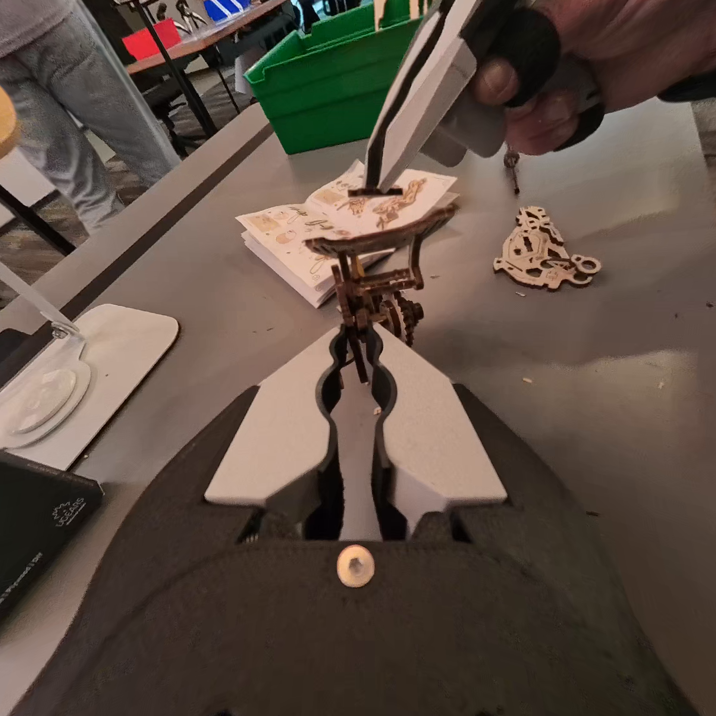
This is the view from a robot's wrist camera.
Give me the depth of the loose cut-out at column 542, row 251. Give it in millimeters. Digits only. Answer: 221
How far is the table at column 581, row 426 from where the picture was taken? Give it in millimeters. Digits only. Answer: 155
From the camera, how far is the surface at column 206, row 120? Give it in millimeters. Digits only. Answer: 1906
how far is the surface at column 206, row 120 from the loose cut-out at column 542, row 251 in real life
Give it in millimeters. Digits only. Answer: 2467
